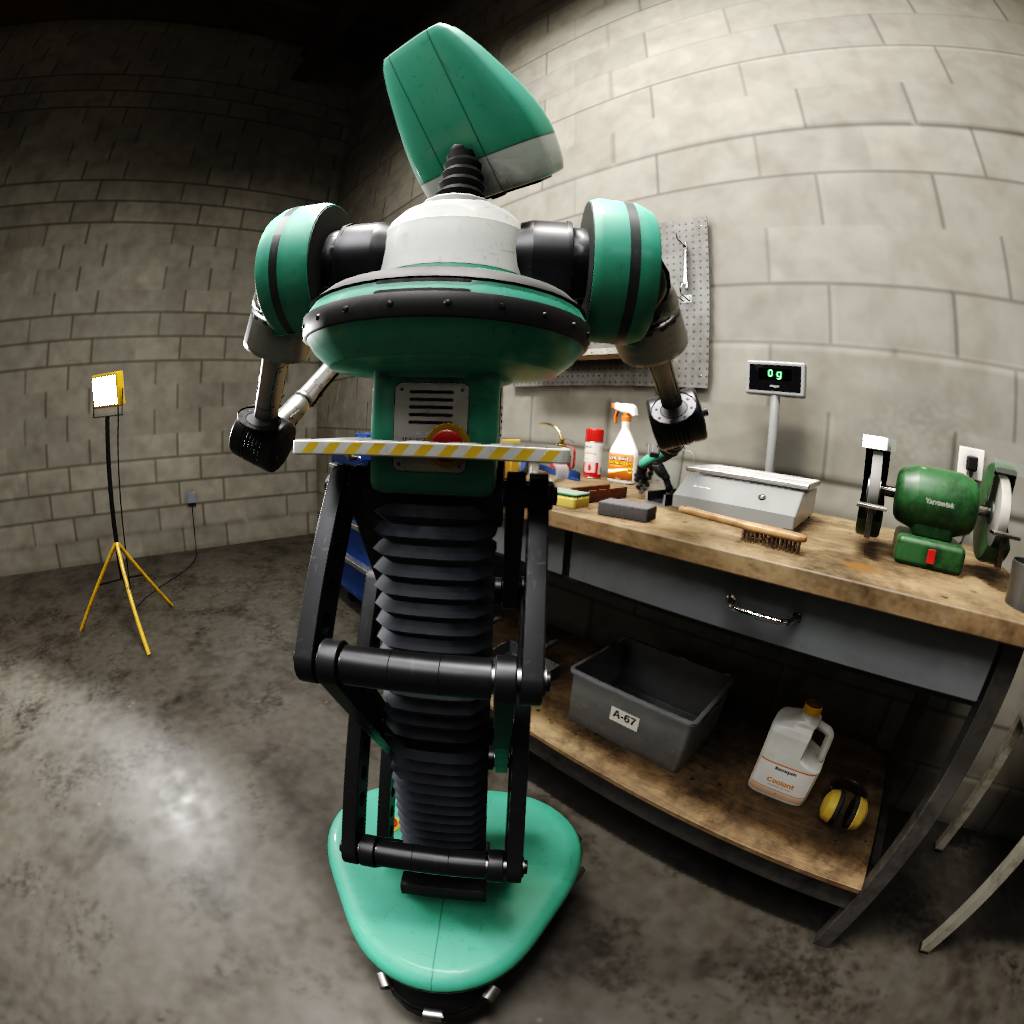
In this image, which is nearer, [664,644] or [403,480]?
[403,480]

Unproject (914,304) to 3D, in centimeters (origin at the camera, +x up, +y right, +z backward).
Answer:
(58.1, 112.7, -80.1)

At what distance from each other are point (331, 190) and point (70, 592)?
4.08 meters

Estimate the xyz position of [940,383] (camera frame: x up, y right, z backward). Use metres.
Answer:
(0.350, 1.169, -0.792)

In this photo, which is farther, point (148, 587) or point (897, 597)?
point (148, 587)

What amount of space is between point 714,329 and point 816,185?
2.095 ft

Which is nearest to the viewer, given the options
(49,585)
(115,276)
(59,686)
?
(59,686)

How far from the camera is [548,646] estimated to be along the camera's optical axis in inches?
61.91

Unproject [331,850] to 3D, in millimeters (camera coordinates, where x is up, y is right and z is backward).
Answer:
(-686, -366, -678)

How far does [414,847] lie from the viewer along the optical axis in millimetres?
504

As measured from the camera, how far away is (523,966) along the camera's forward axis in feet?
2.01

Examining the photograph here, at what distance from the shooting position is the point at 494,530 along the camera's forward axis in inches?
20.44

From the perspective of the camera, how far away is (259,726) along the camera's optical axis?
1.34 m

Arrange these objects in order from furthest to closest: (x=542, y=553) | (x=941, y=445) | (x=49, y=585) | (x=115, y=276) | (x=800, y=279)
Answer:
(x=115, y=276) > (x=49, y=585) > (x=800, y=279) > (x=941, y=445) > (x=542, y=553)

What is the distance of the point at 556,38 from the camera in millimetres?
1437

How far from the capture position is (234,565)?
293.5 cm

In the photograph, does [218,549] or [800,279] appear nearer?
[800,279]

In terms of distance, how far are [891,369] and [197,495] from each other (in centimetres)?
433.9

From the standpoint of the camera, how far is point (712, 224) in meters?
1.21

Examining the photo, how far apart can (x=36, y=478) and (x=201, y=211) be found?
2.56 m

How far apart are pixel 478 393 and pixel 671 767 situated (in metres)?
1.04

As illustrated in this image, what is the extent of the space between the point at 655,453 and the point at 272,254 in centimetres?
85.7

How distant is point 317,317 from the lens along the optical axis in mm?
383
